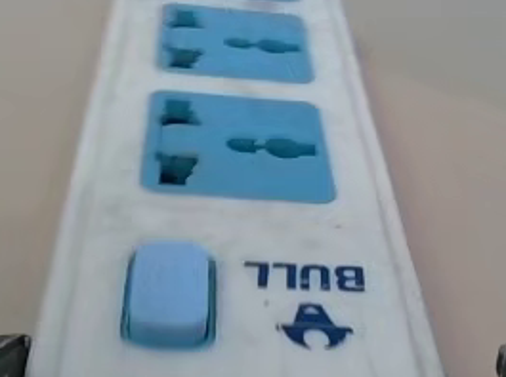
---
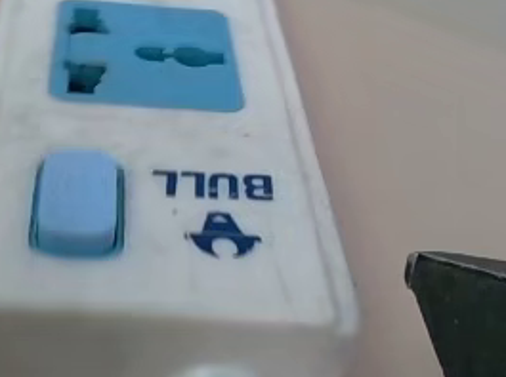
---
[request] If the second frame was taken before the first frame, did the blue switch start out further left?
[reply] Yes.
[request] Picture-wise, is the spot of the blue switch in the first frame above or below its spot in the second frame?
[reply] Below.
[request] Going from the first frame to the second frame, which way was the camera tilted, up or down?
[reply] Down.
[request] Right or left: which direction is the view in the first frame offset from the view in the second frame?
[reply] Left.
